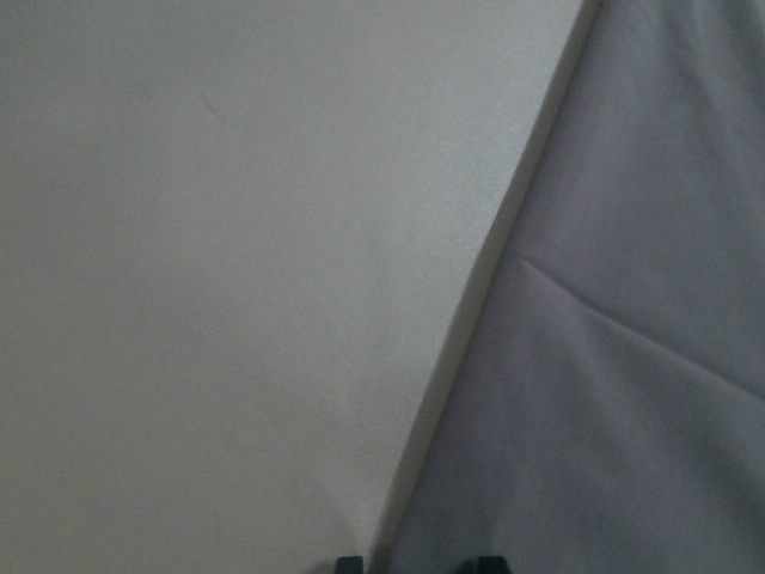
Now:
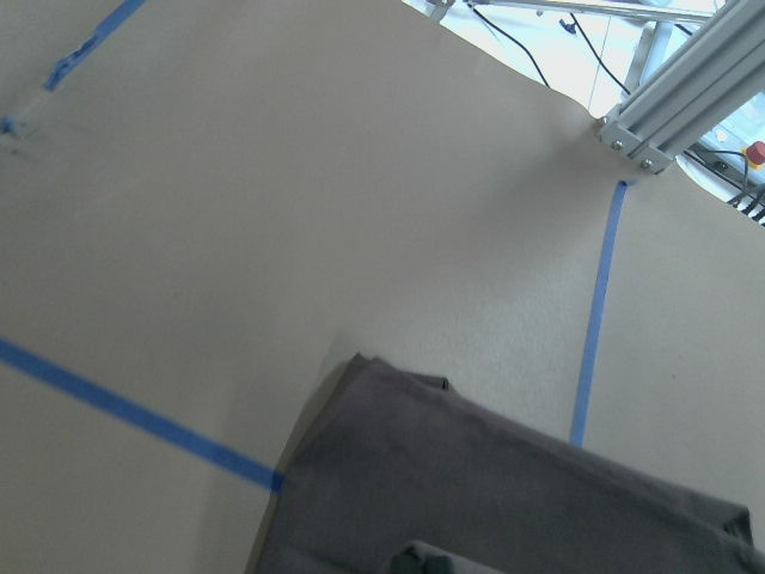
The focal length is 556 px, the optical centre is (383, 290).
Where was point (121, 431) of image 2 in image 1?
out of view
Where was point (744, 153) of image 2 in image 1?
out of view
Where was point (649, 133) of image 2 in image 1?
out of view
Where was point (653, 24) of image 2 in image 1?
out of view
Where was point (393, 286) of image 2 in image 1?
out of view
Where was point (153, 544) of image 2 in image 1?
out of view
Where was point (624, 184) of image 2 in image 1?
out of view
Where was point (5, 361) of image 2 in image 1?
out of view
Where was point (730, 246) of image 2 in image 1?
out of view
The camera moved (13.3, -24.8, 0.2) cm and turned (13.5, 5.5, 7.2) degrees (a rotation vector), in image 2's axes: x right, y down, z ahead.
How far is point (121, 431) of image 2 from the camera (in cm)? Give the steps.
Match in image 1: out of view, so can't triangulate
Depth by eye ≈ 27.5 cm
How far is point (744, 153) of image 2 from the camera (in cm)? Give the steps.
Match in image 1: out of view, so can't triangulate
Depth by eye ≈ 70.7 cm
